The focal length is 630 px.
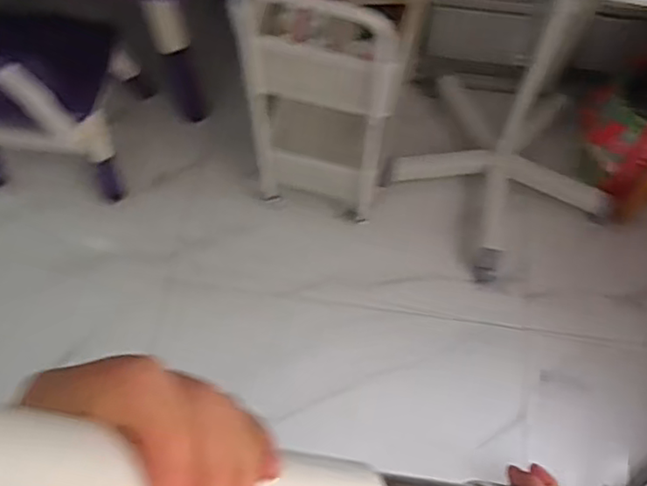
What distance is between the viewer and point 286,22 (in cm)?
112.4

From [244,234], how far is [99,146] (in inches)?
14.48

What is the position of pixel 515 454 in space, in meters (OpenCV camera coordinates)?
(0.387, 0.426, 1.257)

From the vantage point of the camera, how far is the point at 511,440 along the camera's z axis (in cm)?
128.4

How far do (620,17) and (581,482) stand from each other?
37.66 inches

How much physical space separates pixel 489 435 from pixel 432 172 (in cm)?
59.9

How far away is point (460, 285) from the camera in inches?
56.30

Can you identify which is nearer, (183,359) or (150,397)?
(150,397)

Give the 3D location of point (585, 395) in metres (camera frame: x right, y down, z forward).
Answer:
(0.559, 0.324, 1.322)

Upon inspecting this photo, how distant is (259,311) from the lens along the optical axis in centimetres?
142.7

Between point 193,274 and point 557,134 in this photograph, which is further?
point 557,134

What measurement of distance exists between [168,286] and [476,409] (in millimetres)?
710

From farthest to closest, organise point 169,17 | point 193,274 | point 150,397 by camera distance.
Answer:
point 193,274, point 169,17, point 150,397

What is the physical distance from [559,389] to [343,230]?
587 millimetres

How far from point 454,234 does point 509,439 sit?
460 millimetres

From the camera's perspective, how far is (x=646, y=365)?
52.15 inches

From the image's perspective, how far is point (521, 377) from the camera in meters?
1.327

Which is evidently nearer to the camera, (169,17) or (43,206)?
(169,17)

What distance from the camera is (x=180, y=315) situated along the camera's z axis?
1361mm

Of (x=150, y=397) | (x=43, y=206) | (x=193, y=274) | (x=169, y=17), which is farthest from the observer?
(x=43, y=206)

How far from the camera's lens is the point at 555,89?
1535 mm

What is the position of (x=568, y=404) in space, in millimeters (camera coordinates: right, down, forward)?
(518, 339, 1309)

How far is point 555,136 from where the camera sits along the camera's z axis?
159.7cm
